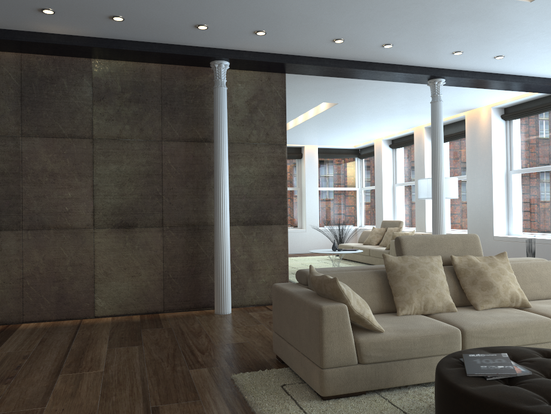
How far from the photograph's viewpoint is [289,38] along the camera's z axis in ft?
16.7

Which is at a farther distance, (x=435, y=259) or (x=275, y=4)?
(x=275, y=4)

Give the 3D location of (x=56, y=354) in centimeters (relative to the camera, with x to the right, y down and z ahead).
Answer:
(-182, 122, 396)

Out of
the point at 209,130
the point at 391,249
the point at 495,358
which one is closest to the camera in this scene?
the point at 495,358

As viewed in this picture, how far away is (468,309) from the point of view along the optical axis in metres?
3.61

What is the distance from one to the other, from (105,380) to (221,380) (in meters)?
0.81

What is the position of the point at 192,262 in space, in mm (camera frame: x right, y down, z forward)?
(-979, 660, 5655)

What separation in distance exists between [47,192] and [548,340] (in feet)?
16.1

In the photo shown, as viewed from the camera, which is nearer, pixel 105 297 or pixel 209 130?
pixel 105 297

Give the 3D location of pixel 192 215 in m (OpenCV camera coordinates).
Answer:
(-0.99, 0.10, 5.66)

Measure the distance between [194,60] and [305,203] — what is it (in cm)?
827

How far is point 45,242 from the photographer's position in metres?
5.19

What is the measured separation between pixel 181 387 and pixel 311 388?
0.86m

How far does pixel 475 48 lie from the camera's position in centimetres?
547

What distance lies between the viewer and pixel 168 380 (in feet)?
10.8

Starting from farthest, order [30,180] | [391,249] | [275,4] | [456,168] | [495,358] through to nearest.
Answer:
[456,168]
[391,249]
[30,180]
[275,4]
[495,358]

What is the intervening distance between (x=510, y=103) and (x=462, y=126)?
1484 mm

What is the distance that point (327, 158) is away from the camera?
45.3ft

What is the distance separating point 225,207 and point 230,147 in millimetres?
798

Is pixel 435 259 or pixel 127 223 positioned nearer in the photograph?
pixel 435 259

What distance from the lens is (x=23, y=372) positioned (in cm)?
352

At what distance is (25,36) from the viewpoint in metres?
4.77

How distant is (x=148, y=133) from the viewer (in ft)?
18.1
